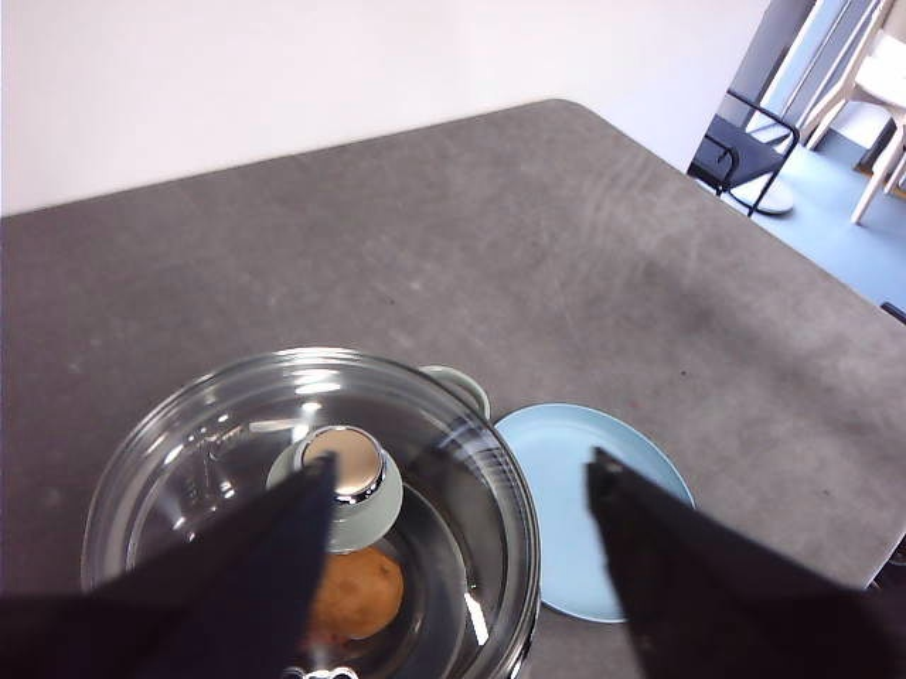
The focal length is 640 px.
- What lateral offset do the fingertips have to make up to be aligned with the lid at column 213, row 454? Report lengths in inches. A rough figure will do.
- left by 6 in
- What's the remaining forward stroke to the lid at column 213, row 454? Report lengths in inches. A rough figure will do.
- 9 in
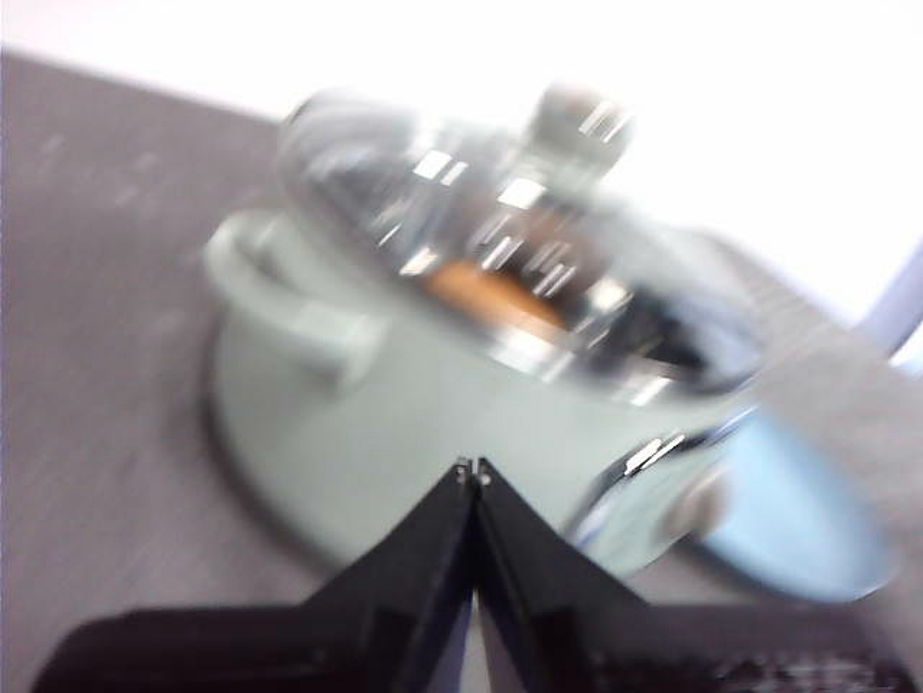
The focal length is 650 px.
- What's the remaining forward stroke to the steamer at column 420, row 406? Report lengths in inches. A rough figure will do.
- 4 in
